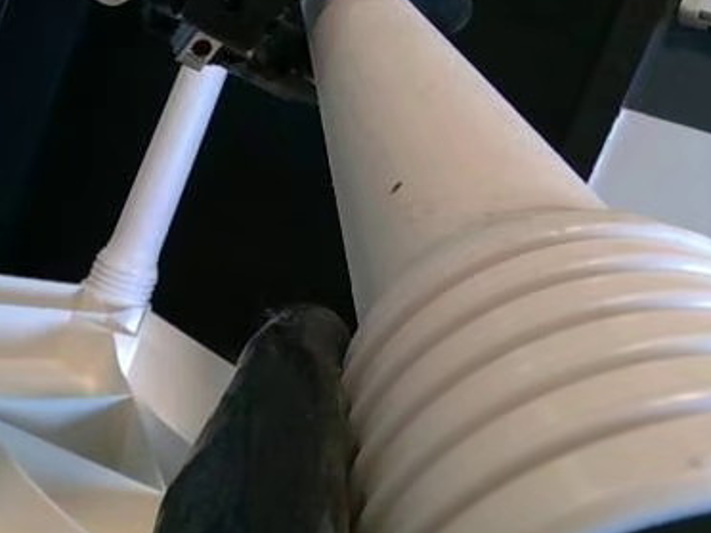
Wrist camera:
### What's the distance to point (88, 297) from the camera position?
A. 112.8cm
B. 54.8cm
B. 54.8cm

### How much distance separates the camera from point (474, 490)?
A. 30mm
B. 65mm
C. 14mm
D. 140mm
B. 65mm

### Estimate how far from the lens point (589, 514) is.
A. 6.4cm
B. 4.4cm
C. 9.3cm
A. 6.4cm

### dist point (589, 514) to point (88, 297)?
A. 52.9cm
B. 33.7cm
A. 52.9cm

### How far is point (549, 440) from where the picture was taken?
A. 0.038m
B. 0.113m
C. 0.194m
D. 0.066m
D. 0.066m

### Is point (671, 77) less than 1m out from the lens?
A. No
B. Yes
B. Yes

